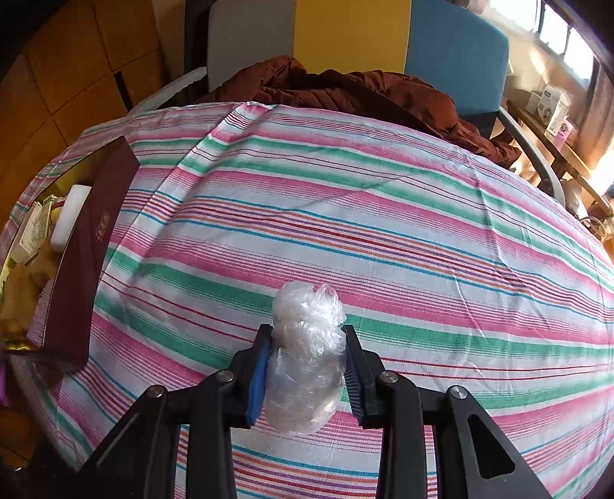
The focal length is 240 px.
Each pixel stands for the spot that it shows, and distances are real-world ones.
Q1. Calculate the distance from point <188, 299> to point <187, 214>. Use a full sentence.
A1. In the real scene, point <188, 299> and point <187, 214> are separated by 3.3 inches, point to point.

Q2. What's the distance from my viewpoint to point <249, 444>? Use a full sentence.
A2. The distance from the camera to point <249, 444> is 4.0 inches.

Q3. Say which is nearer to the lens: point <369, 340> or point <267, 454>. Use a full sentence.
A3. Of point <267, 454> and point <369, 340>, the one nearer the lens is point <267, 454>.

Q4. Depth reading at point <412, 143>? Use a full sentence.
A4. In this image, the depth of point <412, 143> is roughly 10.7 inches.

